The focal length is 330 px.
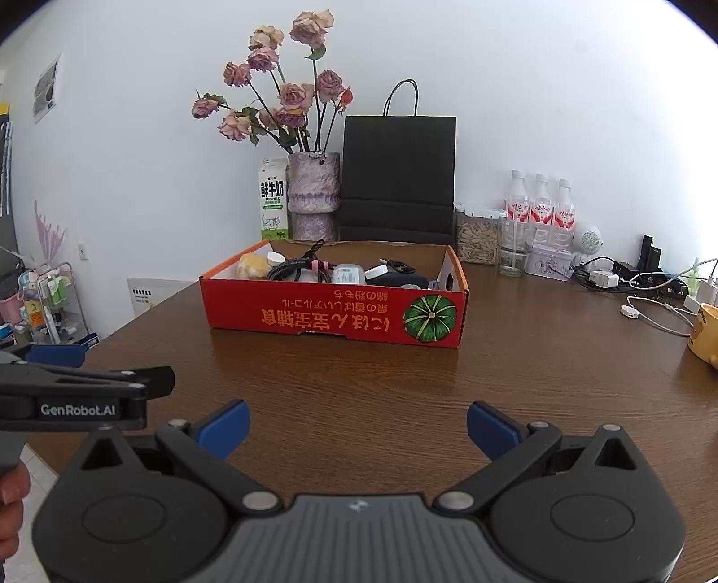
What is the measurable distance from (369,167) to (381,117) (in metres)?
0.12

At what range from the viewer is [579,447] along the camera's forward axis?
71 mm

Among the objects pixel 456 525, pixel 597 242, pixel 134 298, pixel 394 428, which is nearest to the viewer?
pixel 456 525

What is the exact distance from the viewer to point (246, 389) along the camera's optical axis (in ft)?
1.03

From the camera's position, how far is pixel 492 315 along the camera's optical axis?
47.3cm

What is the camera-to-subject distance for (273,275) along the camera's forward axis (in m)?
0.45

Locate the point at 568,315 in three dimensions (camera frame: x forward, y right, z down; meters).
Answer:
(0.480, 0.348, -0.015)

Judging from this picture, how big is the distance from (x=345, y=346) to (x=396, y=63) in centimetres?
73.8

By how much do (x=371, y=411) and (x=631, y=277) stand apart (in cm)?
80.3

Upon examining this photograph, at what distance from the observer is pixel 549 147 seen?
2.123 feet

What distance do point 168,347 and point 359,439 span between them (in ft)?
0.93

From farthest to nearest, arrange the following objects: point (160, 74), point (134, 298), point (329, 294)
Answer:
point (134, 298), point (160, 74), point (329, 294)

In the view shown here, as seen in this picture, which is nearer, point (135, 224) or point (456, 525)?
point (456, 525)

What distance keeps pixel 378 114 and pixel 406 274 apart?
0.55 metres

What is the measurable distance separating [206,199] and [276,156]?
0.29 m

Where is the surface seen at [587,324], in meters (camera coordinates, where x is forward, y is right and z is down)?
(0.451, 0.369, 0.000)

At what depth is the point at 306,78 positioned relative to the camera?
0.71m

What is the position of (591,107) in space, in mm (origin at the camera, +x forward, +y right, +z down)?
(560, 590, -555)

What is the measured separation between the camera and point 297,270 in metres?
0.47

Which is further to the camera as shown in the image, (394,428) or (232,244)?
(232,244)

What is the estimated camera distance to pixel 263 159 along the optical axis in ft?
2.77

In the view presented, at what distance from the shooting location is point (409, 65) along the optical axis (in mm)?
643
